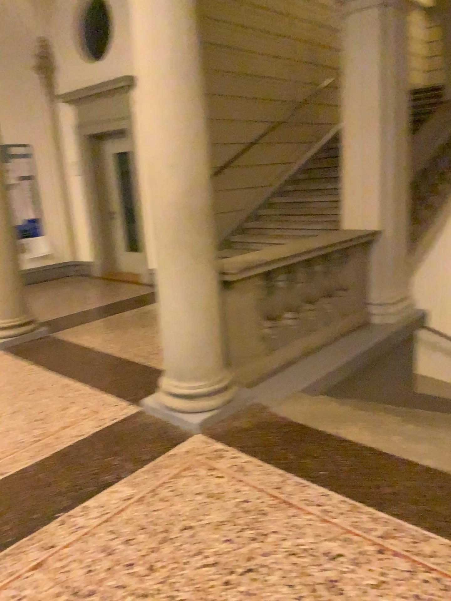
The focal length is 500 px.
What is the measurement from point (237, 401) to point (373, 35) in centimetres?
331

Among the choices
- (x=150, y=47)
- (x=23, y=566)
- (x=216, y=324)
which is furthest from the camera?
(x=216, y=324)

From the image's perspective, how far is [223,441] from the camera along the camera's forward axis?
2.82m

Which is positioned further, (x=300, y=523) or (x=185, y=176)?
(x=185, y=176)

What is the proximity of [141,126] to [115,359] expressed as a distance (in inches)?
84.8

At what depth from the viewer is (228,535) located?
6.82 feet

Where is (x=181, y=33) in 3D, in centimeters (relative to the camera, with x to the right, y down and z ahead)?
(-23, -140, 267)

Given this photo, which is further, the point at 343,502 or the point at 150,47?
the point at 150,47

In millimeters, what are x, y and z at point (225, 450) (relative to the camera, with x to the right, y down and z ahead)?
(5, 855, 2713)

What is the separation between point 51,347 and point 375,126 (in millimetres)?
3565

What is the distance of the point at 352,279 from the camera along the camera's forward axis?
4.72 m

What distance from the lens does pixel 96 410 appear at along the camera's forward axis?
129 inches

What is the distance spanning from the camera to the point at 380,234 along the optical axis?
15.3 ft

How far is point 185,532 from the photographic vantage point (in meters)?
2.11

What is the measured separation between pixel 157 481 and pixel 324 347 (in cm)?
217

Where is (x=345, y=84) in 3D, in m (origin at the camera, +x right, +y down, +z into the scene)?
(1.09, -1.88, 4.48)

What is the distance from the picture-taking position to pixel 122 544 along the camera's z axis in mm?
2074

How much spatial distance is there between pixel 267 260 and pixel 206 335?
82 centimetres

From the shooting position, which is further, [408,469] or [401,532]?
[408,469]

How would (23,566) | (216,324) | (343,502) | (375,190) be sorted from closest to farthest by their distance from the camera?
(23,566), (343,502), (216,324), (375,190)

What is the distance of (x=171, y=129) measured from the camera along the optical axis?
2727 millimetres

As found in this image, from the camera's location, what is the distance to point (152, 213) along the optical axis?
9.27ft

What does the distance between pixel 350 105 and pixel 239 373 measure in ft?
8.75
